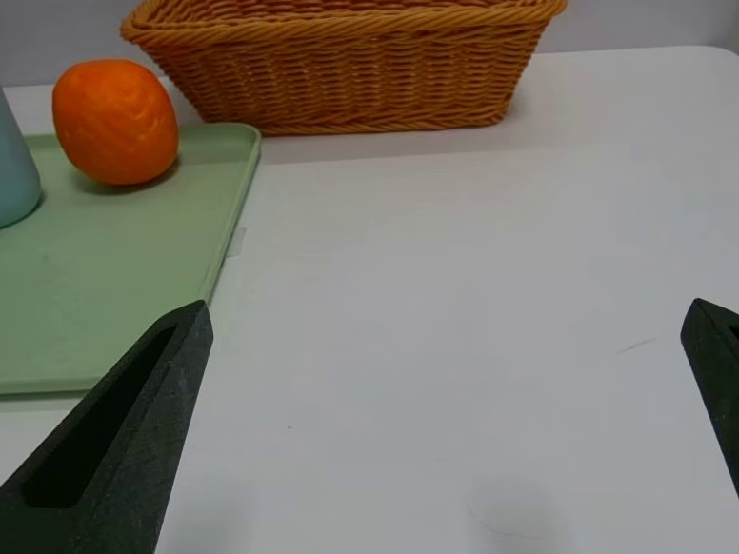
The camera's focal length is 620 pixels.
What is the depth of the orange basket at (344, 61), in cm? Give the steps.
Real size ≈ 24.5 cm
Opposite edges: (160, 68), (525, 68)
Size in the image = 525 − 160 = 365 px
Distance = focal length × real size ÷ size in the image = 620 × 24.5 ÷ 365 = 41.6 cm
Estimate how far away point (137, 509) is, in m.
0.083
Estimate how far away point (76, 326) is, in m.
0.298
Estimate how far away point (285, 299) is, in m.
0.309
